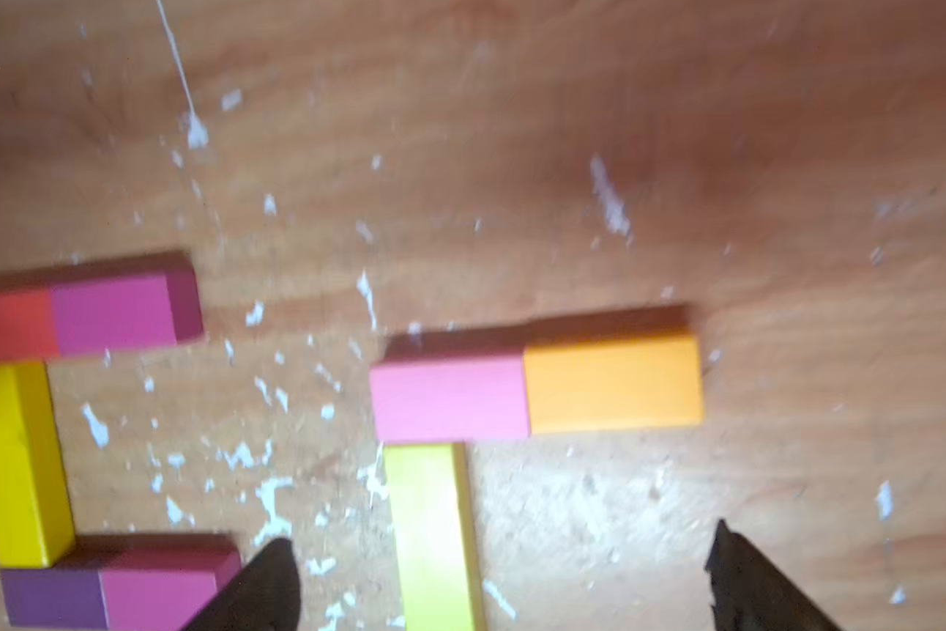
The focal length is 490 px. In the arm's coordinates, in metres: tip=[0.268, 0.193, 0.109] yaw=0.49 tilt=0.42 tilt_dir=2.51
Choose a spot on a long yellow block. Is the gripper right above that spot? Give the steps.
Long yellow block: at (619, 382)
Going straight down, the gripper lands at: (554, 413)
Error right in the picture: about 0.023 m
Error up in the picture: about 0.011 m
Picture right, in the arm's axes = (cos(yaw), sin(yaw)) = (cos(0.49), sin(0.49)) = (0.882, 0.471)
Picture up, in the arm's axes = (-sin(yaw), cos(yaw)) = (-0.471, 0.882)
Move = error right * picture right + error up * picture up = 0.023 * (0.882, 0.471) + 0.011 * (-0.471, 0.882) = (0.015, 0.021) m
Goal = tip + move = (0.268, 0.193) + (0.015, 0.021) = (0.283, 0.214) m
Length of the move = sqrt(0.015^2 + 0.021^2) = 0.026 m
Lined up (within 0.02 m)? 0.026 >= 0.02, so no
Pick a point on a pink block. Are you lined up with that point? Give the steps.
Pink block: at (449, 397)
Going straight down, the gripper lands at: (554, 413)
Error right in the picture: about -0.039 m
Error up in the picture: about 0.003 m
Picture right, in the arm's axes = (cos(yaw), sin(yaw)) = (cos(0.49), sin(0.49)) = (0.882, 0.471)
Picture up, in the arm's axes = (-sin(yaw), cos(yaw)) = (-0.471, 0.882)
Move = error right * picture right + error up * picture up = -0.039 * (0.882, 0.471) + 0.003 * (-0.471, 0.882) = (-0.036, -0.016) m
Goal = tip + move = (0.268, 0.193) + (-0.036, -0.016) = (0.232, 0.177) m
Length of the move = sqrt((-0.036)^2 + (-0.016)^2) = 0.039 m
Lined up (within 0.02 m)? 0.039 >= 0.02, so no
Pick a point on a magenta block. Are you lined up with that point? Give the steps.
Magenta block: at (136, 312)
Going straight down, the gripper lands at: (554, 413)
Error right in the picture: about -0.175 m
Error up in the picture: about 0.029 m
Picture right, in the arm's axes = (cos(yaw), sin(yaw)) = (cos(0.49), sin(0.49)) = (0.882, 0.471)
Picture up, in the arm's axes = (-sin(yaw), cos(yaw)) = (-0.471, 0.882)
Move = error right * picture right + error up * picture up = -0.175 * (0.882, 0.471) + 0.029 * (-0.471, 0.882) = (-0.168, -0.057) m
Goal = tip + move = (0.268, 0.193) + (-0.168, -0.057) = (0.100, 0.136) m
Length of the move = sqrt((-0.168)^2 + (-0.057)^2) = 0.177 m
Lined up (within 0.02 m)? 0.177 >= 0.02, so no
